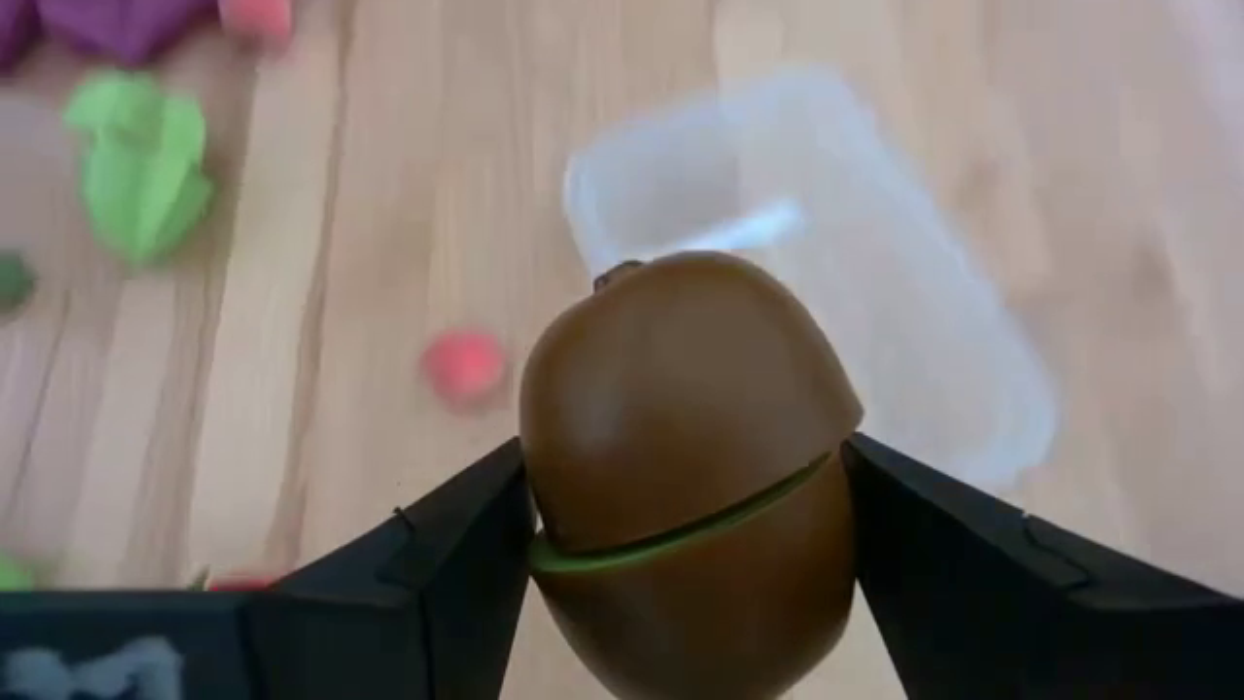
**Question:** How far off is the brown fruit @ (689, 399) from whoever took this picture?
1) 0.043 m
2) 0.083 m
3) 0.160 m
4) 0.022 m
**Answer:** 2

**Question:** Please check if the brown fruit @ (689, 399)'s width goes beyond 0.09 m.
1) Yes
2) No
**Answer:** 2

